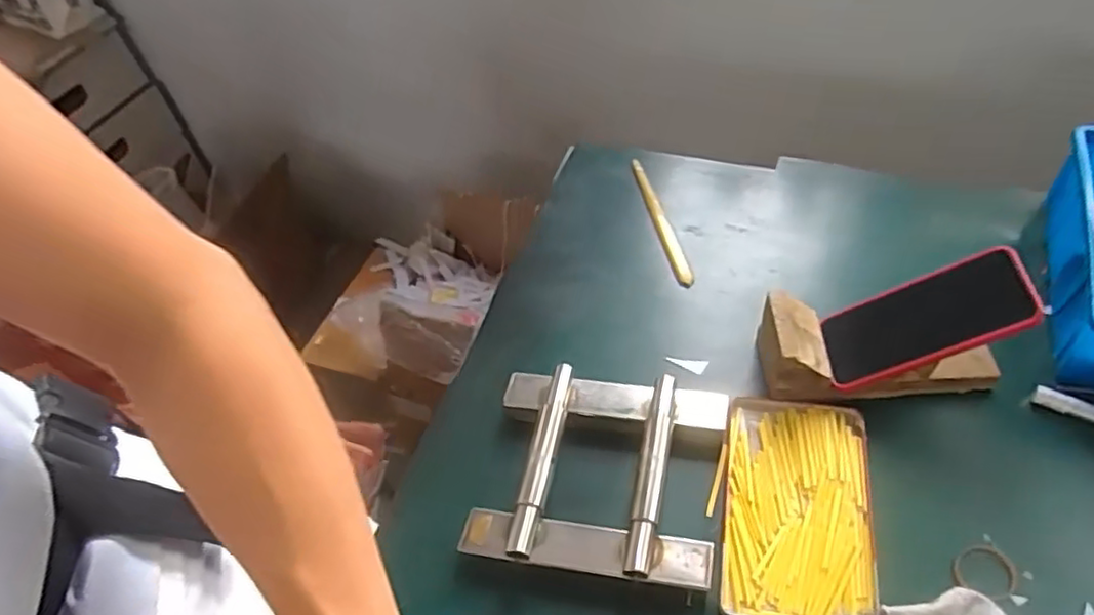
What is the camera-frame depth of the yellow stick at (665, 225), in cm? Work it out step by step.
Opposite edges: (634, 158), (689, 288)
Real size parallel to the image plane ≈ 16.0 cm
Apparent size = √((689 − 634)² + (288 − 158)²) = 141 px
Focal length ≈ 670 px
Depth = focal length × real size / apparent size = 670 × 16.0 / 141 = 76.0 cm
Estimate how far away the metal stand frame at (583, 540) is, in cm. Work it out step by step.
Opposite edges: (464, 523), (714, 565)
Real size parallel to the image plane ≈ 21.0 cm
Apparent size = √((714 − 464)² + (565 − 523)²) = 254 px
Depth = focal length × real size / apparent size = 670 × 21.0 / 254 = 55.4 cm
